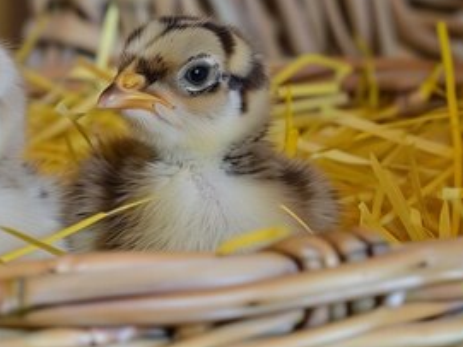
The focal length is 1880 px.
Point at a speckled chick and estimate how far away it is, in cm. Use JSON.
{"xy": [193, 147], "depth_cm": 51.9}
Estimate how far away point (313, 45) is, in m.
0.757
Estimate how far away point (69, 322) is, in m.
0.409
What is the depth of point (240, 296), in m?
0.409
